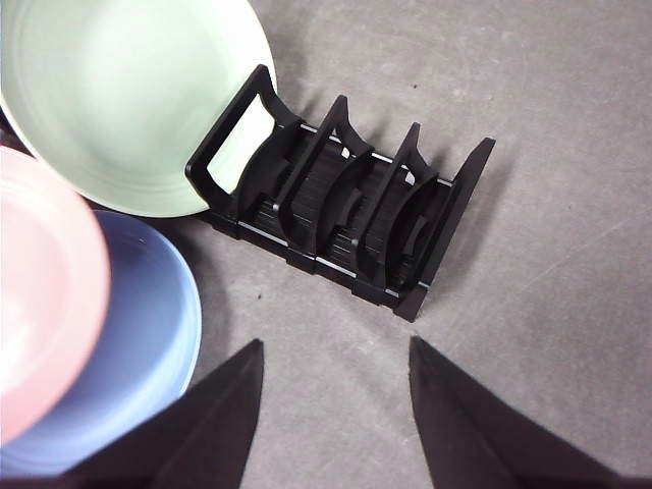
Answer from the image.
Seen from the camera, pixel 157,421 lies at a depth of 8 cm.
Straight-line distance, the leaning pale green plate at 123,97 to pixel 157,421: 31 cm.
In this image, the depth of pixel 102,124 is roughly 32 cm.
Between the leaning pale green plate at 123,97 and pixel 584,91, the one closer to the camera is the leaning pale green plate at 123,97.
Measured from the camera, pixel 222,36 is 37 cm away.
Of pixel 251,86 and pixel 48,388, the one in front from the camera's view is pixel 48,388.
Pixel 48,388 lies at a distance from pixel 584,91 of about 48 cm.
